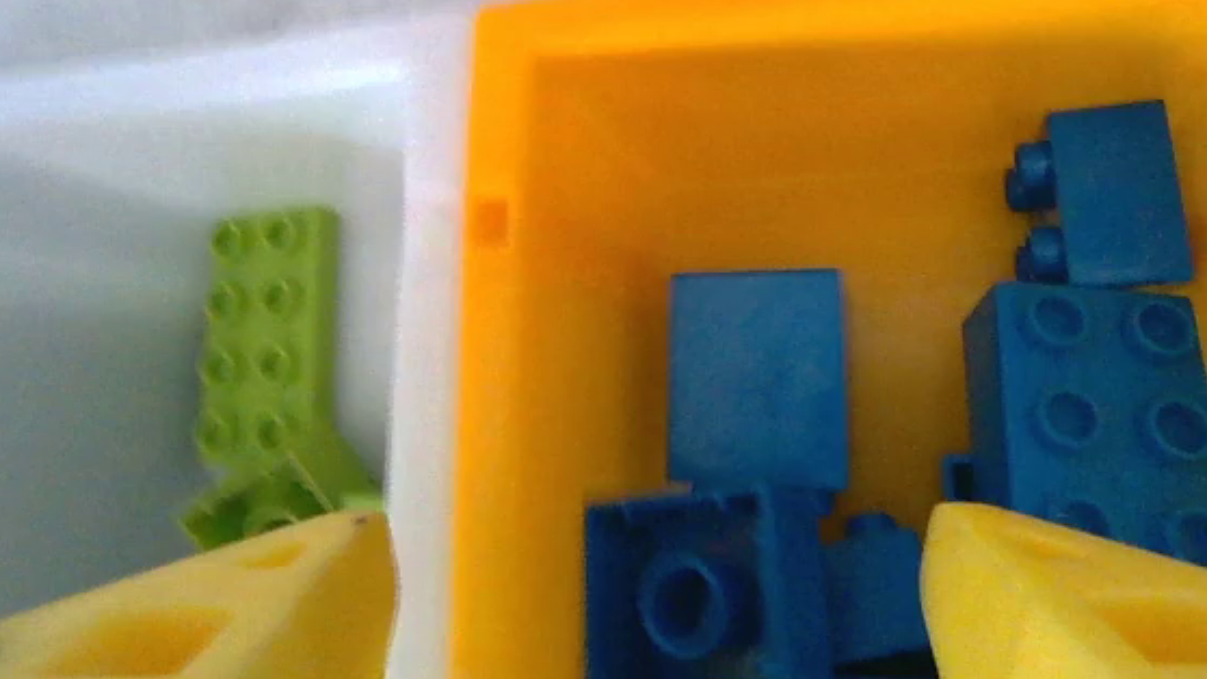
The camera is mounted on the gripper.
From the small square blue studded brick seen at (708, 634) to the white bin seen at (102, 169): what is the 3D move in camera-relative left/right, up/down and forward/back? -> 0.124 m to the left / 0.072 m up / 0.056 m forward
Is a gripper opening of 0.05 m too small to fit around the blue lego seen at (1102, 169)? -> no
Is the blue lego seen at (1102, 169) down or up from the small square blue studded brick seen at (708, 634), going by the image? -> up
